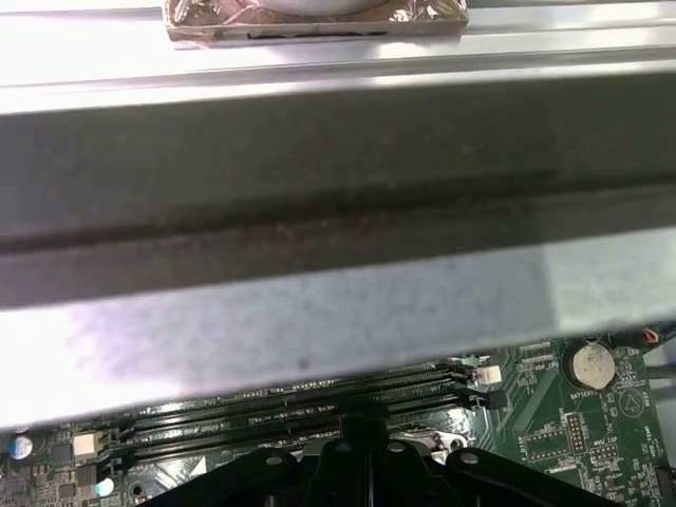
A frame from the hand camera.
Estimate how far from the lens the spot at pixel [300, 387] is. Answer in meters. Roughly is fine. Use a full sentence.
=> Along the camera's viewing axis, the spot at pixel [300, 387] is 0.17 m out.
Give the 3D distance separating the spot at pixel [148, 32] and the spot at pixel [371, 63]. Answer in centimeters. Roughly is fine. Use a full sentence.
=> distance from the spot at pixel [148, 32] to the spot at pixel [371, 63] is roughly 11 cm
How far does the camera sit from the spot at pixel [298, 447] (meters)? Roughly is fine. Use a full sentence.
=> Relative to the camera, the spot at pixel [298, 447] sits at a depth of 0.17 m.
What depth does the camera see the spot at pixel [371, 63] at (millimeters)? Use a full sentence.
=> The estimated depth of the spot at pixel [371, 63] from the camera is 221 mm.
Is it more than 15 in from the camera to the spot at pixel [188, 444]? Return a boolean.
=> False
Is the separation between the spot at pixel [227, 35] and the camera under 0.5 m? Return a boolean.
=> True
